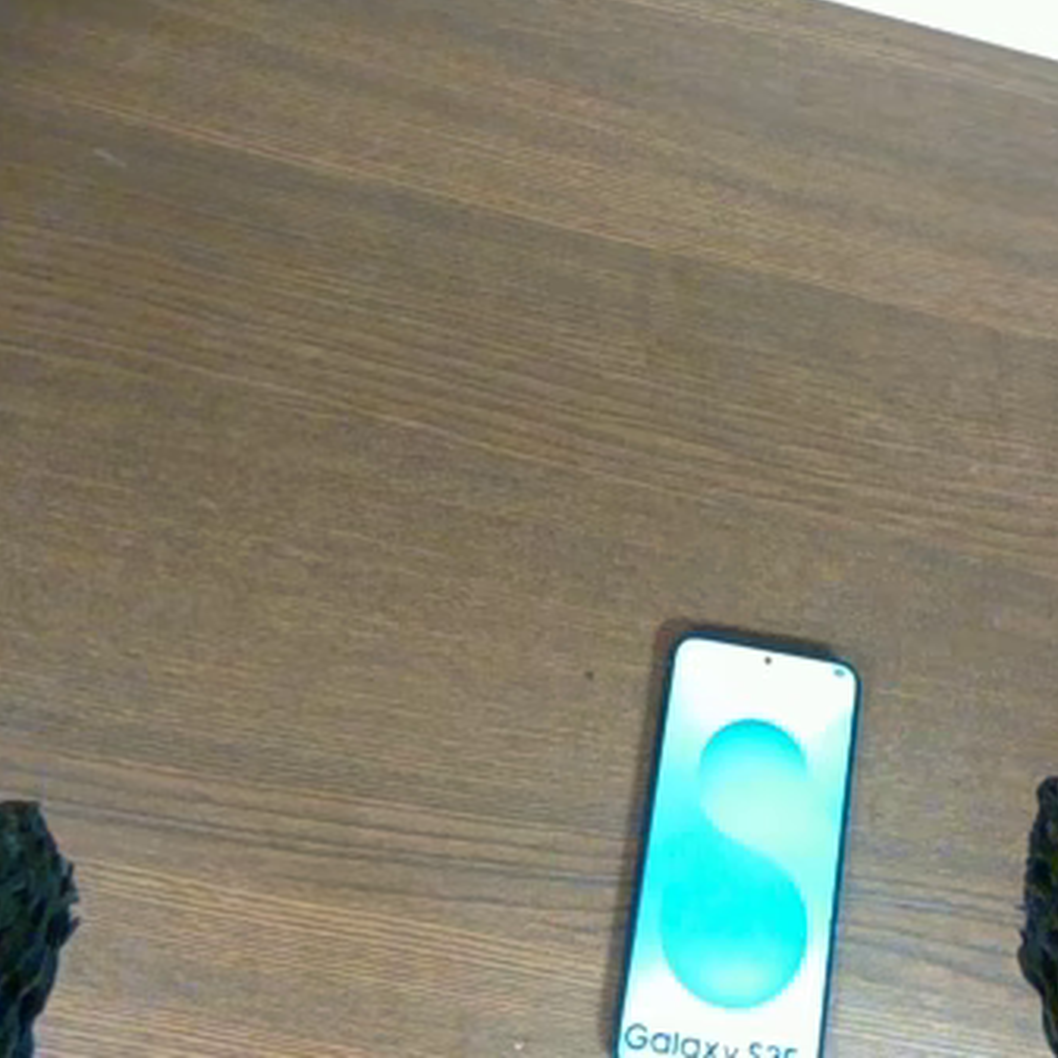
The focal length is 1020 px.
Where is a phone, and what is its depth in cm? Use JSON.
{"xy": [748, 802], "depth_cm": 38.2}
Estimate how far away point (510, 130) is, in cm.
44.3
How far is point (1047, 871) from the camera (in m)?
0.10
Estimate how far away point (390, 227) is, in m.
0.43
